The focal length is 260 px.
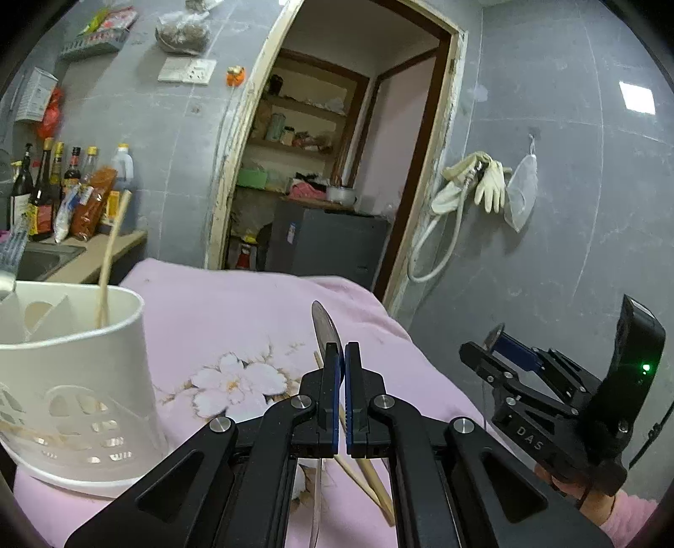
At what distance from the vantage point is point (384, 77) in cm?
153.9

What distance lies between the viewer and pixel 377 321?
43.7cm

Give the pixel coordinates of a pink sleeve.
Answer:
(623, 514)

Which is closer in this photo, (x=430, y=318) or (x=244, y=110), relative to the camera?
(x=244, y=110)

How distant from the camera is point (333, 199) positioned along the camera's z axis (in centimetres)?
151.3

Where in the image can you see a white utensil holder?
(84, 371)

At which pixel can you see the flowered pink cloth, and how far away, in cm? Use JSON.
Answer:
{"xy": [236, 312], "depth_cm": 35.8}

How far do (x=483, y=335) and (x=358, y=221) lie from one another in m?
0.810

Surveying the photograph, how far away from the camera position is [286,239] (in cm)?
131.7

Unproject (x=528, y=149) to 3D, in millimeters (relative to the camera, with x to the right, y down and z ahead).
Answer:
(649, -459, 614)

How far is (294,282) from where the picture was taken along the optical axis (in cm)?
49.3

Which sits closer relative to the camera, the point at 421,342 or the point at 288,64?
the point at 421,342

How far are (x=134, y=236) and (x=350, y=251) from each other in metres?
1.006

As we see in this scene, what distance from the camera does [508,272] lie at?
2.326ft

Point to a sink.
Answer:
(46, 257)

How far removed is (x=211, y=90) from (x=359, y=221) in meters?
0.927

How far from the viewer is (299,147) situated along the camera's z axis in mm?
1855

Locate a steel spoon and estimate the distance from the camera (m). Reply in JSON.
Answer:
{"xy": [323, 326], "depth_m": 0.141}

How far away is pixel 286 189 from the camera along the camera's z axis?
1.878 m

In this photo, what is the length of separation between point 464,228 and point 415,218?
199 millimetres

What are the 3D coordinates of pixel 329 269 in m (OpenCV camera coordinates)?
(-0.047, -0.077, 1.306)

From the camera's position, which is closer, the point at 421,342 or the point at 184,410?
the point at 184,410
